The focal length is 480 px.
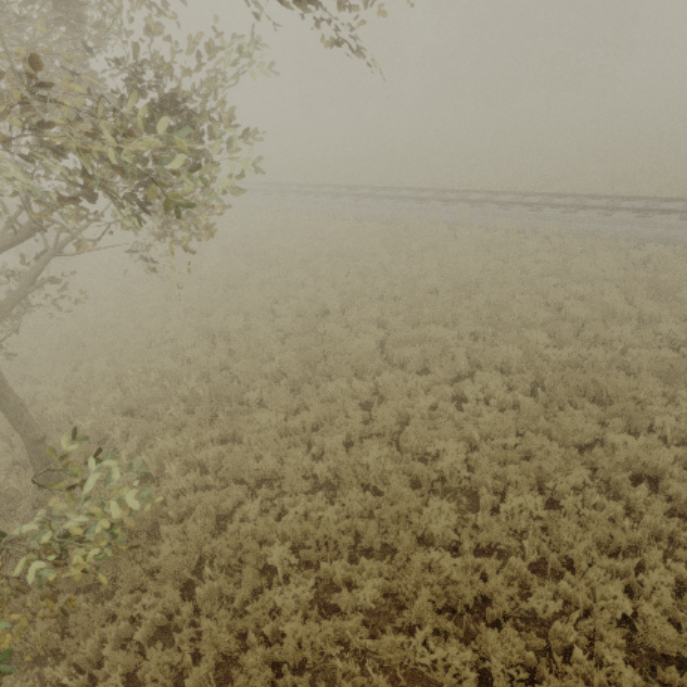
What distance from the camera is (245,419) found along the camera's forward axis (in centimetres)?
984

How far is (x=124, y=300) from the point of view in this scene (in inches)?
642

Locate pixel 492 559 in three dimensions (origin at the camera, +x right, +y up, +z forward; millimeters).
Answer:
(2171, -3205, 7102)

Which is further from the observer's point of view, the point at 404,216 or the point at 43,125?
the point at 404,216

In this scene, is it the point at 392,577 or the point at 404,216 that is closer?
the point at 392,577

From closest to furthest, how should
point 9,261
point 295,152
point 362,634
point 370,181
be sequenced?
1. point 362,634
2. point 9,261
3. point 370,181
4. point 295,152

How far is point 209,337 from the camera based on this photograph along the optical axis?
1437 centimetres

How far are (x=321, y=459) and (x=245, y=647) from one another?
12.1 ft

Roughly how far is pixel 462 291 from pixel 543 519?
29.4 ft

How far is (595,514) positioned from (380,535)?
11.0 feet

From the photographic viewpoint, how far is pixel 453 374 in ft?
36.7

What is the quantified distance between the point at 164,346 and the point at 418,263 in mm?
9129

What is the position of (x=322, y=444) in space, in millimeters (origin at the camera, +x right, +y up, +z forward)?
(-454, -2067, 9557)

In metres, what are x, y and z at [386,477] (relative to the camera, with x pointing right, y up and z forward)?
(0.75, -2.44, 8.62)

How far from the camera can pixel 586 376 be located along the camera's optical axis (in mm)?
10000

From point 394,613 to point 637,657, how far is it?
9.75 feet

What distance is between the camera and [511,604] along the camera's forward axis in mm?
6431

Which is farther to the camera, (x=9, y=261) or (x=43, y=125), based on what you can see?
(x=9, y=261)

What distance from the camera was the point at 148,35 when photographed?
7048 mm

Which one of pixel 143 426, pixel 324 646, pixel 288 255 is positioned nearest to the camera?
pixel 324 646

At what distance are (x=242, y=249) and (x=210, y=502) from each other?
13.4 meters

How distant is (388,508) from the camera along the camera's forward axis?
25.1 ft

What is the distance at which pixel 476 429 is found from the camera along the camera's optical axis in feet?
31.2
